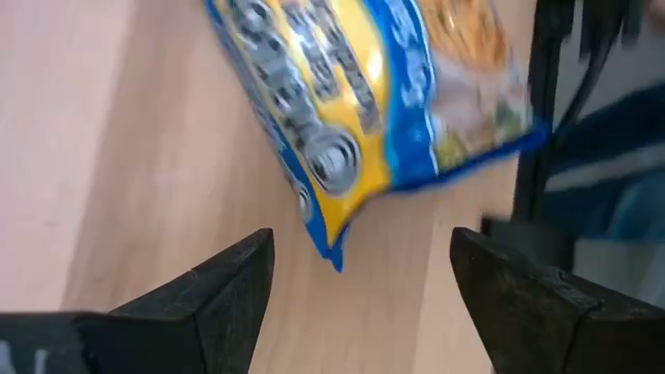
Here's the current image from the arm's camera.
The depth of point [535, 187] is 172mm.
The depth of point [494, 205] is 165mm.
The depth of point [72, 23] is 119mm.
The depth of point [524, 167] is 170mm.
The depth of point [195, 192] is 128mm.
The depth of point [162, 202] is 124mm.
